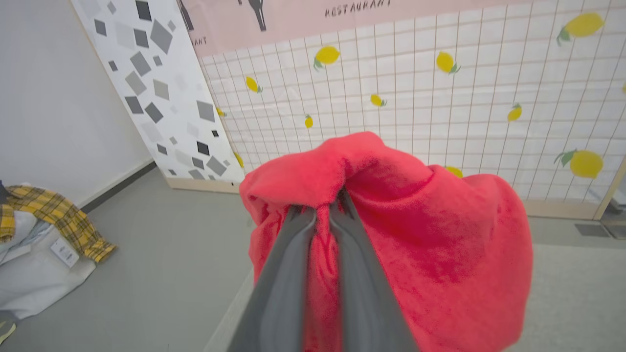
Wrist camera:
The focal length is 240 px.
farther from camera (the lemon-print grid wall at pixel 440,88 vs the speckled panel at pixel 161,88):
the speckled panel
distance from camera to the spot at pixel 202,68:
33.0 inches
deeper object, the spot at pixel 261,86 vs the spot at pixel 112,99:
the spot at pixel 112,99
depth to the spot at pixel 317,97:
29.9 inches
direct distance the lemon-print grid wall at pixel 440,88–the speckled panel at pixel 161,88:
39.6 inches
